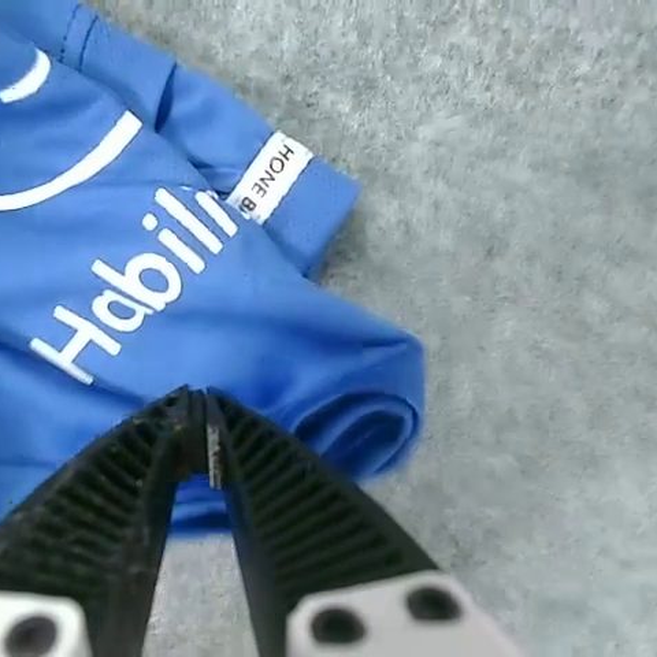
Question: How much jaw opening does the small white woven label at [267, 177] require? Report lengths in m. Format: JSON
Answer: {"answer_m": 0.011}

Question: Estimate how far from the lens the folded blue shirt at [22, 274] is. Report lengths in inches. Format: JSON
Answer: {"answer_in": 5.7}

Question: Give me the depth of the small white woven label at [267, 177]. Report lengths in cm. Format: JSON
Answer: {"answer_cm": 15.0}

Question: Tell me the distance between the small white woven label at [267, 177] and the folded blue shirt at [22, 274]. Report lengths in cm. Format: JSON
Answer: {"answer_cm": 6.2}

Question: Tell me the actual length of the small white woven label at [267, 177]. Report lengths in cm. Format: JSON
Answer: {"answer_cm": 2.1}

